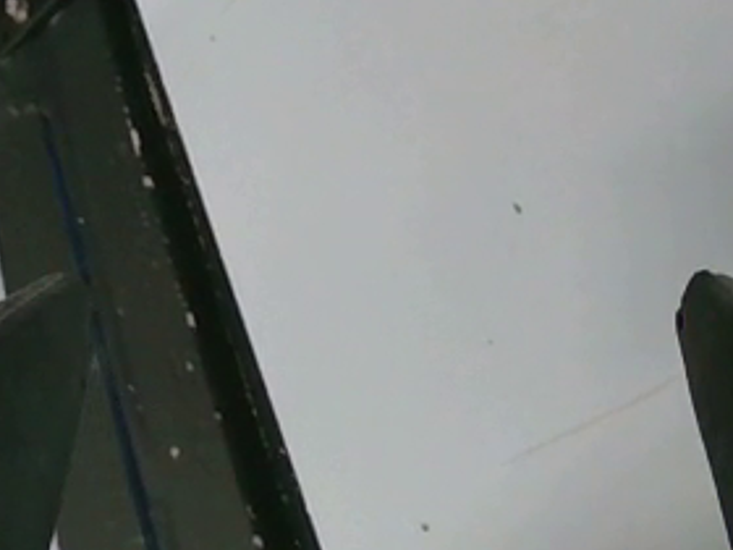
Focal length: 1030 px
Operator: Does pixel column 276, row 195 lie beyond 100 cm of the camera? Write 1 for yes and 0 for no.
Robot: 0
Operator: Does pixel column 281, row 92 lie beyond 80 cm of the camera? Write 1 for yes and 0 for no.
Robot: 0
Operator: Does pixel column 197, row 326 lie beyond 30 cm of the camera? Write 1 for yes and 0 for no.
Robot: 1
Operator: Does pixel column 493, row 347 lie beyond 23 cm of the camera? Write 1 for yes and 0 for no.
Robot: 1
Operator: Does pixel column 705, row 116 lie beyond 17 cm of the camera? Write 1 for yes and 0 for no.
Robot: 1
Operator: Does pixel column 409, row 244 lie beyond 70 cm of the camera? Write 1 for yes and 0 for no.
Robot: 0
